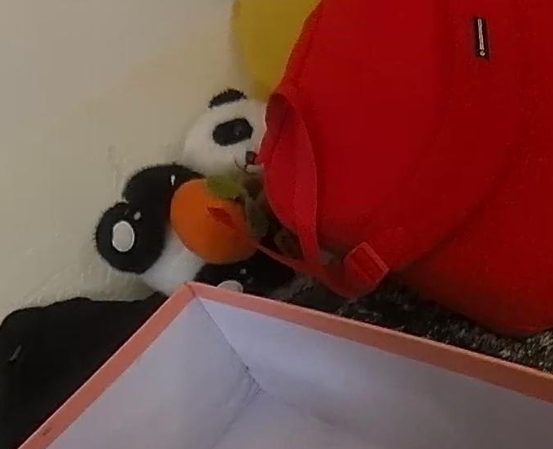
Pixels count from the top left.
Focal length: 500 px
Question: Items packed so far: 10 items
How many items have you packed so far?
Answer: 10 items

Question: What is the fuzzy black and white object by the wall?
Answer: A panda soft toy

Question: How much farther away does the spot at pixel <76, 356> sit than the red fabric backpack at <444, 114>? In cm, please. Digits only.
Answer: 20.7

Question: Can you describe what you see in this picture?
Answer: An open box with a pale interior sits in front of a red bag and a panda soft toy, which are near a pale wall.

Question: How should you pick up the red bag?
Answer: Grip it by a strap and lift slowly so it doesn't drag nearby things along.

